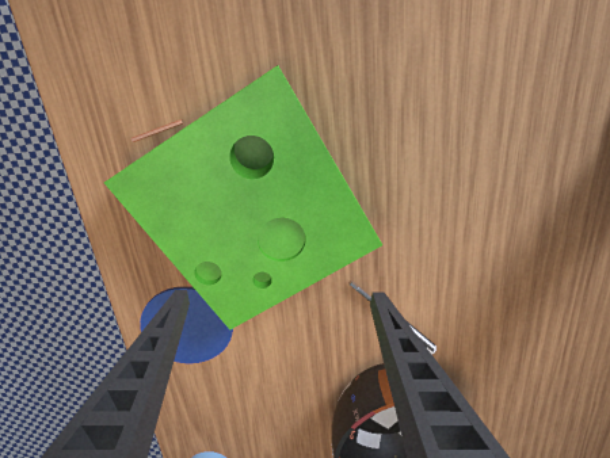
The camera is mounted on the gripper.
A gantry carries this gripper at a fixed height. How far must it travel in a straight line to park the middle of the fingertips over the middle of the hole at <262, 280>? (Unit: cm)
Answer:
7.8 cm
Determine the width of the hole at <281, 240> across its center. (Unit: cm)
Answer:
3.7 cm
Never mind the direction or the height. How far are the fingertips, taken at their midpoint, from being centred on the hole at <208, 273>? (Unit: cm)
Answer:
8.8 cm
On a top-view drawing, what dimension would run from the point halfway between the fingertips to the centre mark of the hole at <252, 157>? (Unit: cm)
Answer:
2.7 cm
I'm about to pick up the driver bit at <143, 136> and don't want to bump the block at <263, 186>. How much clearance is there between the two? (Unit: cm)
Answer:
0.5 cm
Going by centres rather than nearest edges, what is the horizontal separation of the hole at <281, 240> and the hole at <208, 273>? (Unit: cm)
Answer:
6.4 cm
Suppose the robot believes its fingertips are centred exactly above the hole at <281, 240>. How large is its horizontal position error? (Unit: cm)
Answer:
4.3 cm
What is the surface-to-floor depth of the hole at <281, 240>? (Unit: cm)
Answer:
0.4 cm
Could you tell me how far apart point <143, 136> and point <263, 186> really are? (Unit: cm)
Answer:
11.0 cm
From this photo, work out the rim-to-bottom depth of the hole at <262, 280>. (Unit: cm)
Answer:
0.9 cm
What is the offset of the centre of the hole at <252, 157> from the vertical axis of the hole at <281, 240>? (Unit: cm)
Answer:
6.7 cm
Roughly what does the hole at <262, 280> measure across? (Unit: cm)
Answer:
1.5 cm
